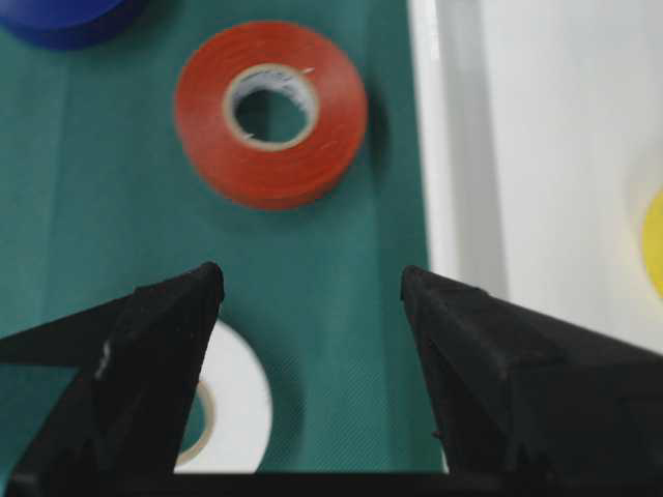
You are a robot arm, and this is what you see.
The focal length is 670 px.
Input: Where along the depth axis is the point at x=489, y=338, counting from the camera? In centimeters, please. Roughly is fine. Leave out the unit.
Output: 10
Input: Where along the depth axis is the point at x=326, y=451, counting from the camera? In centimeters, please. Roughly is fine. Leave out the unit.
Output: 25
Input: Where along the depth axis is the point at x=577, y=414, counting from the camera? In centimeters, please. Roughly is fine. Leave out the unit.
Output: 8
